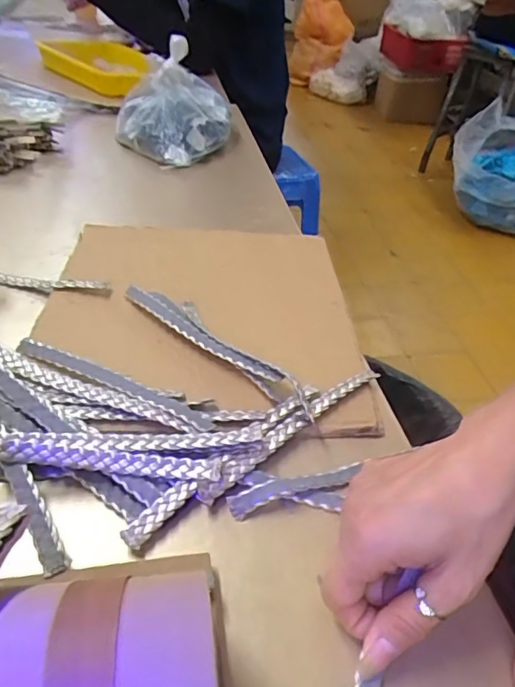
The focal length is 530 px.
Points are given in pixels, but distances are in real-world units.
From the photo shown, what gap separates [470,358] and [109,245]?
127.5cm

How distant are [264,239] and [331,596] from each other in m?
0.39

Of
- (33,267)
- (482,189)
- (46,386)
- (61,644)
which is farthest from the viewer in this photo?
(482,189)

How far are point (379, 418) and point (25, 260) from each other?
1.189ft

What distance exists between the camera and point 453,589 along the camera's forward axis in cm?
24.5

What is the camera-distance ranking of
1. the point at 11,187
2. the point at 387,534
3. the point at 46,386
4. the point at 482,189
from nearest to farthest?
the point at 387,534, the point at 46,386, the point at 11,187, the point at 482,189

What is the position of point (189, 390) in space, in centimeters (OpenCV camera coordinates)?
(-4.8, 3.4, 38.1)

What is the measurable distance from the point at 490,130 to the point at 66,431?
2.22 metres

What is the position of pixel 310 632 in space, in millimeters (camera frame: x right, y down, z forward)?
(27, 149, 273)

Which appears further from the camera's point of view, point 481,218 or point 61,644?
point 481,218

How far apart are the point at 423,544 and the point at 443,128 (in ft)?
8.79

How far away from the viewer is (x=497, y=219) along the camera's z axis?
204.0 centimetres

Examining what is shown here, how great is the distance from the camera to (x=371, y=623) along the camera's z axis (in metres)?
0.26

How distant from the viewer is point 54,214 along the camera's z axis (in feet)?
1.95

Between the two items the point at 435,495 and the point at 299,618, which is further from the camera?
the point at 299,618

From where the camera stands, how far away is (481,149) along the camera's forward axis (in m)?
2.10

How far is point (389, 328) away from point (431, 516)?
138.1 centimetres

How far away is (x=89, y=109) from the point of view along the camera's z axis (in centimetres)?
83.7

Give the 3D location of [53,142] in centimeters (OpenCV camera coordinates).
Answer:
(-27.3, -26.9, 71.1)

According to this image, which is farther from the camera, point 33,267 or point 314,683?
point 33,267

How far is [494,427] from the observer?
0.890ft

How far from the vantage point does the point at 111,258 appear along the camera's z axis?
0.51 meters

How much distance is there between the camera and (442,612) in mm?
246
